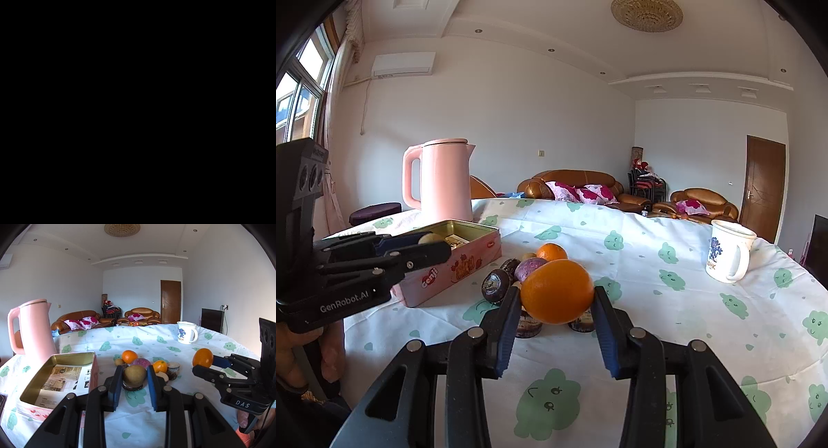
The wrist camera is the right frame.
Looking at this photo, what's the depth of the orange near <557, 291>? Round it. 4 in
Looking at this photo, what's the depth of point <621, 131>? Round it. 155 in
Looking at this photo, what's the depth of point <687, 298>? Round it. 10 in
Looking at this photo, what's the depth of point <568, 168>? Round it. 132 in
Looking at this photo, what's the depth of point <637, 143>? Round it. 167 in
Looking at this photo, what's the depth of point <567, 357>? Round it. 7 in
